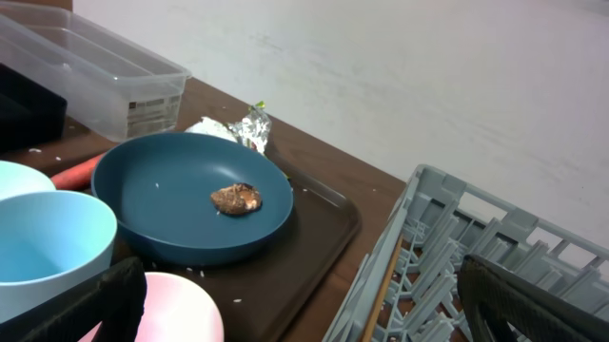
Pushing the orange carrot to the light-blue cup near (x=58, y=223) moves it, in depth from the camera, closer
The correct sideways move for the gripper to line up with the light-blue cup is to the left.
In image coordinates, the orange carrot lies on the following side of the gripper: left.
